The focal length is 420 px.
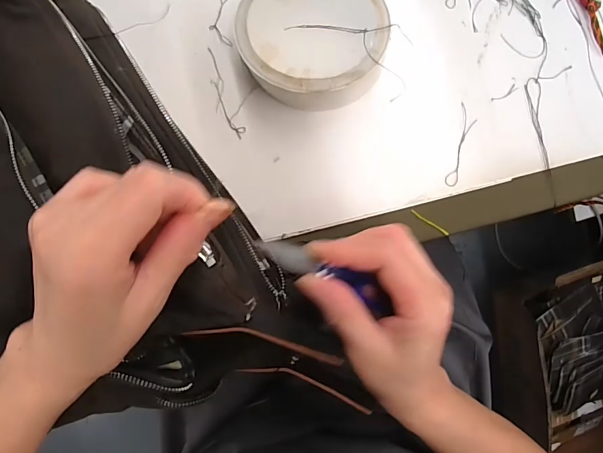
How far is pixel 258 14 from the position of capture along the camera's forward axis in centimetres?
22.8

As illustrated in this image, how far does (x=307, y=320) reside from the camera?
0.827 ft

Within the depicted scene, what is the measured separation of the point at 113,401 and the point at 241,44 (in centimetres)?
24.6

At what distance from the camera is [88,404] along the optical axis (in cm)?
22.7

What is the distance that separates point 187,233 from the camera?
175mm

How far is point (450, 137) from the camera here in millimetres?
255

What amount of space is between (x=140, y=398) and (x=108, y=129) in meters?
0.176

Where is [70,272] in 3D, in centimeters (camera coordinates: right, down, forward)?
(-8.6, 1.7, 14.0)

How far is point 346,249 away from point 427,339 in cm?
6.5

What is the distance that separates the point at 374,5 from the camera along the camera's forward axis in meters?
0.222

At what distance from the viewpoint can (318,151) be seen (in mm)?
264

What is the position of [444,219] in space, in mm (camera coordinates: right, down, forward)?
(92, -5, 259)

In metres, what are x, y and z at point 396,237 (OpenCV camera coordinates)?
(0.051, 0.006, 0.223)

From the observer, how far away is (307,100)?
262 millimetres

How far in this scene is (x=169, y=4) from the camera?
0.892 feet

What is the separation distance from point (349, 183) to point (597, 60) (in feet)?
0.731

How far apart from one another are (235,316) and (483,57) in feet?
0.756

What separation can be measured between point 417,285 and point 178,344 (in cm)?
15.0
